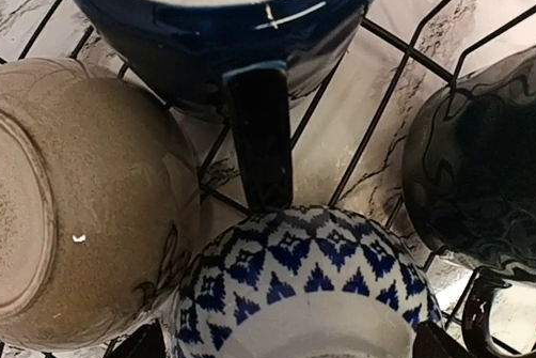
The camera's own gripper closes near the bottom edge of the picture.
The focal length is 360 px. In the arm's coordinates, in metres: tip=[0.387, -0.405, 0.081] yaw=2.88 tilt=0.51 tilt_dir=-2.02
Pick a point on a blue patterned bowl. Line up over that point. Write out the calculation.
Blue patterned bowl: at (302, 306)
Where the gripper would land: (288, 345)
Error right in the picture ≈ 0.003 m
Error up in the picture ≈ 0.015 m
Picture right, in the arm's axes = (cos(yaw), sin(yaw)) = (cos(2.88), sin(2.88)) = (-0.966, 0.259)
Picture up, in the arm's axes = (-sin(yaw), cos(yaw)) = (-0.259, -0.966)
Move = error right * picture right + error up * picture up = 0.003 * (-0.966, 0.259) + 0.015 * (-0.259, -0.966) = (-0.007, -0.014) m
Goal = tip + move = (0.387, -0.405) + (-0.007, -0.014) = (0.380, -0.419) m
Length of the move = sqrt((-0.007)^2 + (-0.014)^2) = 0.016 m
Lined up before the move (within 0.02 m)? 0.016 < 0.02, so yes
